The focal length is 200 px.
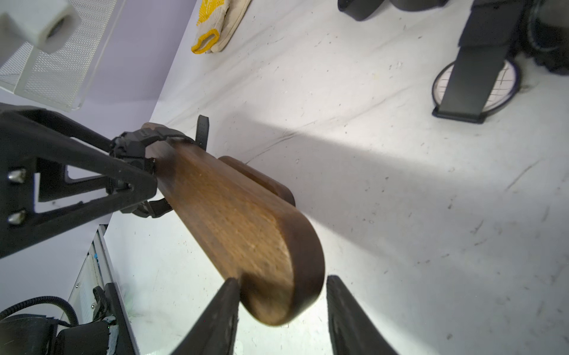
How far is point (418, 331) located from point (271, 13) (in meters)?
0.359

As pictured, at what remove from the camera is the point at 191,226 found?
13.4cm

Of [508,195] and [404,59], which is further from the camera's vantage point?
[404,59]

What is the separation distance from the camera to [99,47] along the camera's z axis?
352 millimetres

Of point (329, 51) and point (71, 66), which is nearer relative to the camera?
point (329, 51)

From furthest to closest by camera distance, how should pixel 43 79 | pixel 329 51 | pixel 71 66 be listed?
pixel 71 66 > pixel 43 79 > pixel 329 51

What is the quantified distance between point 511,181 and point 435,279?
64 mm

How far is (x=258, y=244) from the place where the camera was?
0.292ft

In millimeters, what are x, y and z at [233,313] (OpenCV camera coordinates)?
(-20, 55, 84)

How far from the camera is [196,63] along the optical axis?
408mm

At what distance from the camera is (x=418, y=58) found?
0.499ft

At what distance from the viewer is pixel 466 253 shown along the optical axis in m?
0.111

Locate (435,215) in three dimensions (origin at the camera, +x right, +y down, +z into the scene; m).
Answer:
(0.096, 0.024, 0.123)

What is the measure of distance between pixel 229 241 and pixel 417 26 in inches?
8.02

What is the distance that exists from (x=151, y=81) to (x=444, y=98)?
608 mm

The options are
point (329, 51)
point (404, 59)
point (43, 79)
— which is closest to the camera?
point (404, 59)

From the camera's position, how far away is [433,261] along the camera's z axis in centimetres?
11.9

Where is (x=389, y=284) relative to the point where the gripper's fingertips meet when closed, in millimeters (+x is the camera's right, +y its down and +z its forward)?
(69, 16, 33)

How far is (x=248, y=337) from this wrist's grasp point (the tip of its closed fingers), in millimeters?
124

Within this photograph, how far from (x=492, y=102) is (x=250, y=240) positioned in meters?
0.158

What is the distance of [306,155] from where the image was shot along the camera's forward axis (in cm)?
19.0

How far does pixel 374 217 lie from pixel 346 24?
17.9cm

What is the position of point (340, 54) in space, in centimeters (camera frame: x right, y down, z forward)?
(5.9, -10.8, 19.6)

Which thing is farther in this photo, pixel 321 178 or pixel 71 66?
pixel 71 66

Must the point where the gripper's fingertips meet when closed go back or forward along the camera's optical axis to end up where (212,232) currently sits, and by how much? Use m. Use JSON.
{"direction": "forward", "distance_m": 0.021}

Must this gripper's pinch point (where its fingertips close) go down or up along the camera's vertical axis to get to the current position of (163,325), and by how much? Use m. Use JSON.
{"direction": "down", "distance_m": 0.132}

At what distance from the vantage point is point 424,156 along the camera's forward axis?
13.5 cm
